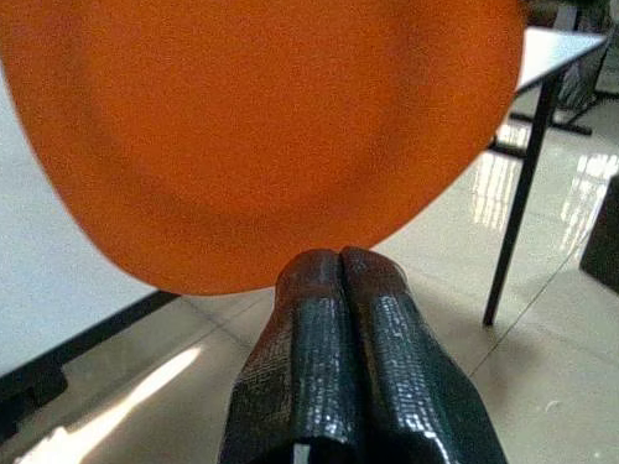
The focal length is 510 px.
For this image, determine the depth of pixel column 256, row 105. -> roughly 17.7 centimeters
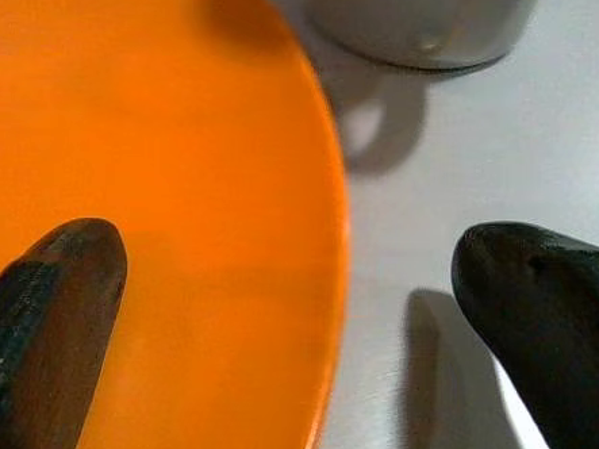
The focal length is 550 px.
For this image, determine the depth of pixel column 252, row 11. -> roughly 15.8 centimeters
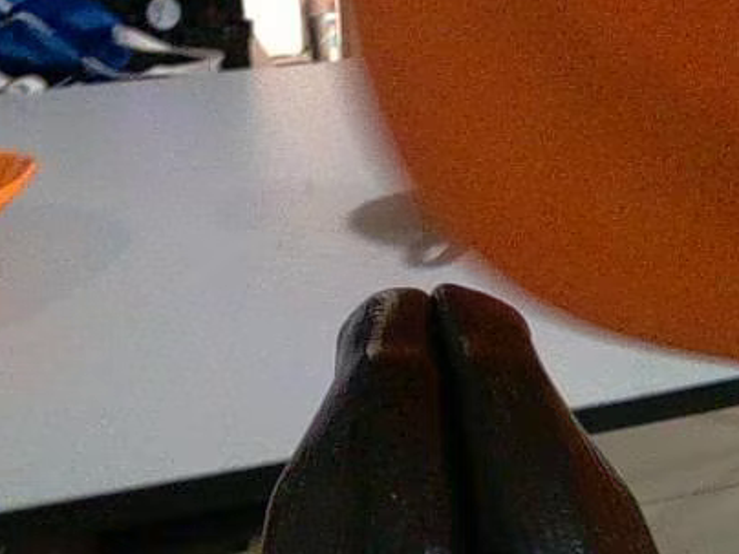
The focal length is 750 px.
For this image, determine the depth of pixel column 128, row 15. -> roughly 106.1 centimeters
